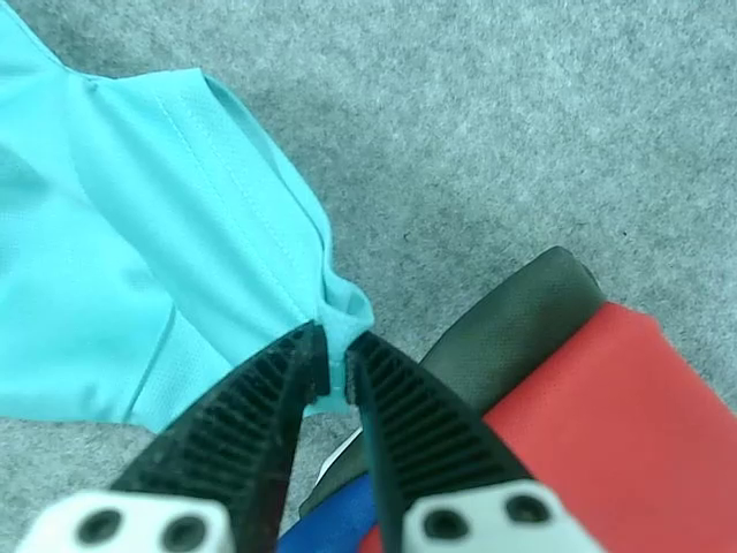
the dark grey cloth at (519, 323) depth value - 19.5 cm
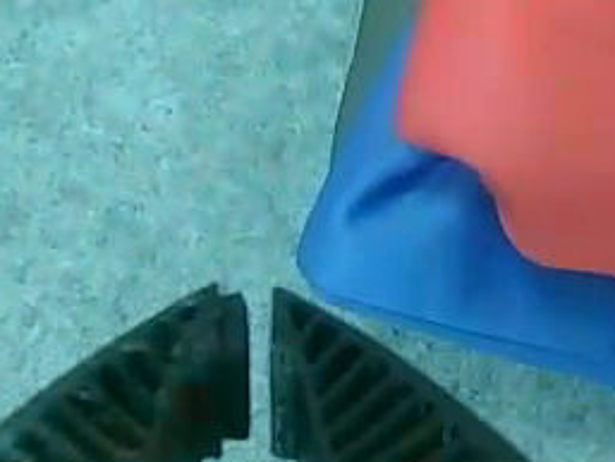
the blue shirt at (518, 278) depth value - 24.5 cm
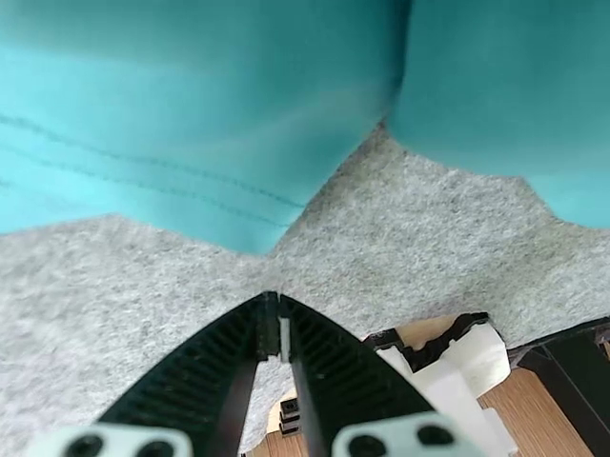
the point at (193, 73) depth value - 8.9 cm
